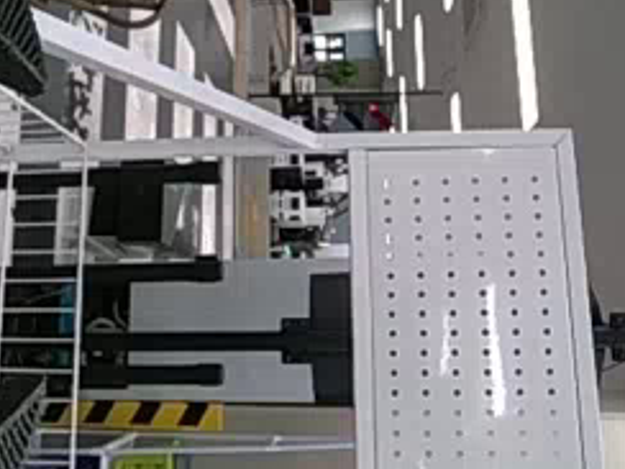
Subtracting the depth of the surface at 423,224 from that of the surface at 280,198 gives 313.2 inches.
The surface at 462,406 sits 18.0 inches from the camera.
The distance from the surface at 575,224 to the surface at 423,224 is 4.9 inches.
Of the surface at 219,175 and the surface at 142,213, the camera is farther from the surface at 142,213.
